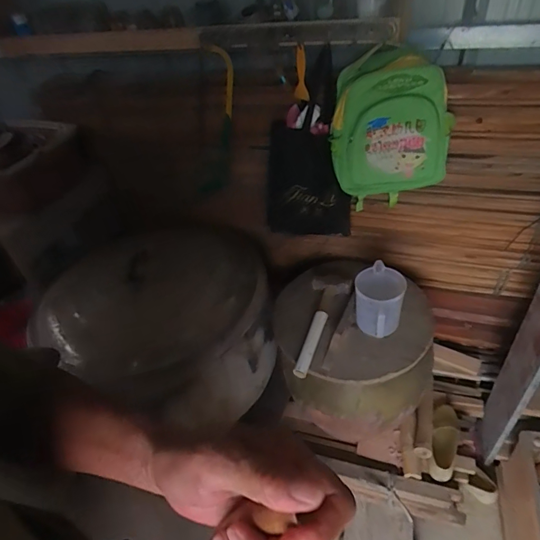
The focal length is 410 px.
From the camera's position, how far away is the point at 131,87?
96.1cm

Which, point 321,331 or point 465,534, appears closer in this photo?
point 321,331

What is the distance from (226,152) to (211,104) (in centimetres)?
15.0

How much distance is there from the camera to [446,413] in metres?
1.298

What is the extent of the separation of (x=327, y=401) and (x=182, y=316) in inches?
17.63

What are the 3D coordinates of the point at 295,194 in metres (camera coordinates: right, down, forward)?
(0.066, -0.200, 1.074)

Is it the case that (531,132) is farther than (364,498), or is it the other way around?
(364,498)

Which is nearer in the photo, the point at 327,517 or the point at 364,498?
the point at 327,517

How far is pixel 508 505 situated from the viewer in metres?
1.192

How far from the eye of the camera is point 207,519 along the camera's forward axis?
0.283 metres

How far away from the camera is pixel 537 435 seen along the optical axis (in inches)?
44.35

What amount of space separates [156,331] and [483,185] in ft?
2.966

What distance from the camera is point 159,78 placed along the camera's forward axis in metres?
0.941

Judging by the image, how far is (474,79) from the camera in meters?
0.897

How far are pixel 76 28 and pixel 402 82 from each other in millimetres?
671

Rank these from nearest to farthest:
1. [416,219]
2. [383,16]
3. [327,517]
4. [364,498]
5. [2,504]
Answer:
[327,517] < [2,504] < [383,16] < [416,219] < [364,498]

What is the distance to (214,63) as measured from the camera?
91.1 centimetres

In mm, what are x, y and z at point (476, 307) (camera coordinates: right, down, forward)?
(653, 118, 1289)

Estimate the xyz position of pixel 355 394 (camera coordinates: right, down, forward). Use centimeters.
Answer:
(21.6, 31.6, 103.4)

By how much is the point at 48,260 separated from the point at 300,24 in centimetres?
90.1

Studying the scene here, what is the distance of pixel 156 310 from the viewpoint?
3.426 ft

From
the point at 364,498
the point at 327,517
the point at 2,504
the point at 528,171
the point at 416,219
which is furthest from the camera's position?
the point at 364,498

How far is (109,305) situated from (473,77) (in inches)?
39.50
